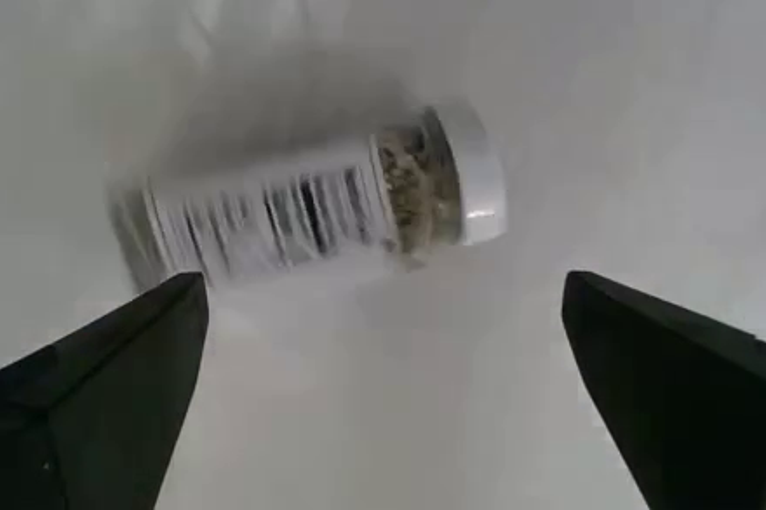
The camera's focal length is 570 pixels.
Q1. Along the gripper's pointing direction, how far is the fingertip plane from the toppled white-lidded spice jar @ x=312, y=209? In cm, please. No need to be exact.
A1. 4 cm.

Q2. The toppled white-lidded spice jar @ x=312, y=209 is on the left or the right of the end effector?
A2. The answer is left.

